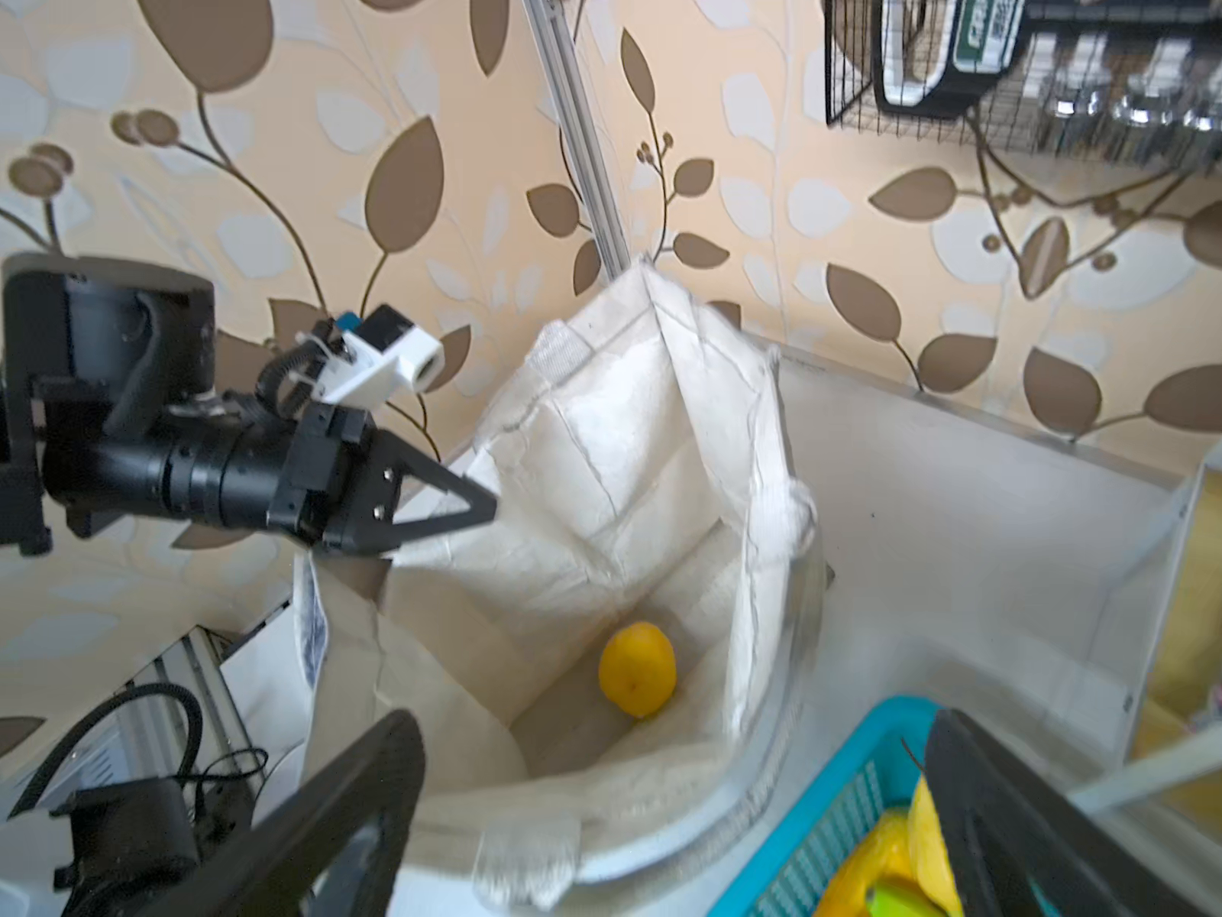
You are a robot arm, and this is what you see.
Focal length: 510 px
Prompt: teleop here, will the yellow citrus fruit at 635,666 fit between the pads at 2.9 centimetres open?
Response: no

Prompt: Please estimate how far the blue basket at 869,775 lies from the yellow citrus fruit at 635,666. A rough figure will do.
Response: about 18 centimetres

